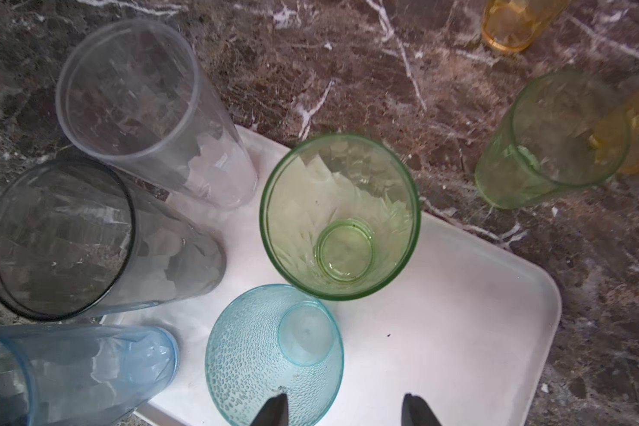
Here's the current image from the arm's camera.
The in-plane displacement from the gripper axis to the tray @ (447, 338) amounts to 9.7 cm to the right and 10.6 cm down.
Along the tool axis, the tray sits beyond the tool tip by 14.4 cm.
